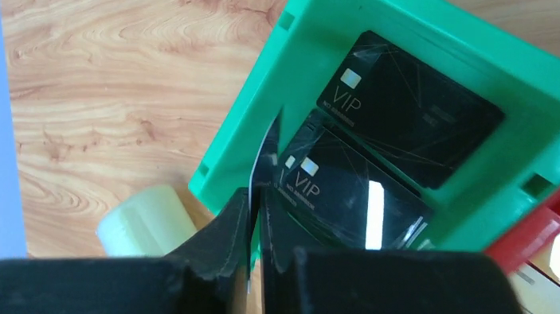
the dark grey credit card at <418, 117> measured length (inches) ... 3
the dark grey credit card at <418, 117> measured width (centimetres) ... 6
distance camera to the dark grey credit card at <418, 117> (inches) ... 8
